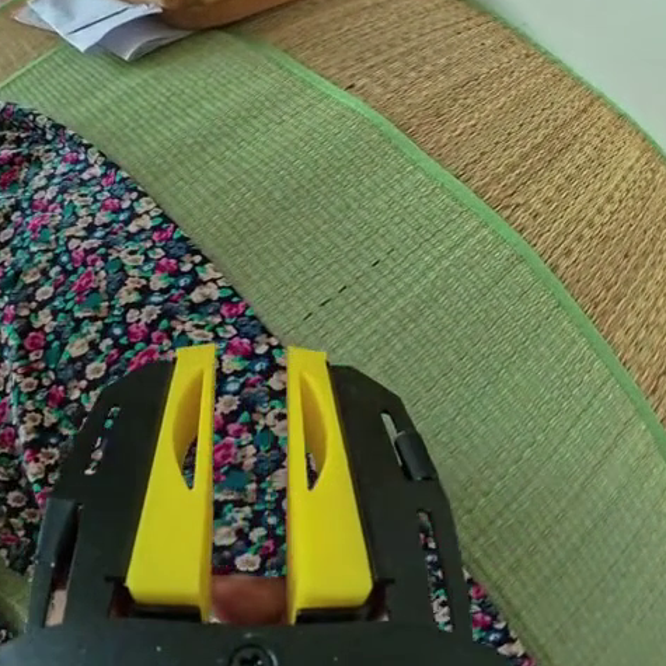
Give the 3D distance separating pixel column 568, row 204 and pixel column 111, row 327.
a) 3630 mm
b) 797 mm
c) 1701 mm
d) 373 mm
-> d
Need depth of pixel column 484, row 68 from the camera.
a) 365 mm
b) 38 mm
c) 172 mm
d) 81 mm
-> a
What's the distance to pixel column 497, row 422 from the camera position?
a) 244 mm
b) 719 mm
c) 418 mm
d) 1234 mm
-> a
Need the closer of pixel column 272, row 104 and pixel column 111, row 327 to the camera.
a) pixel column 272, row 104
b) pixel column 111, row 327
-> b
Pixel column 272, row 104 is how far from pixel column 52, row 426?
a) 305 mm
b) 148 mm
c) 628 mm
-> a
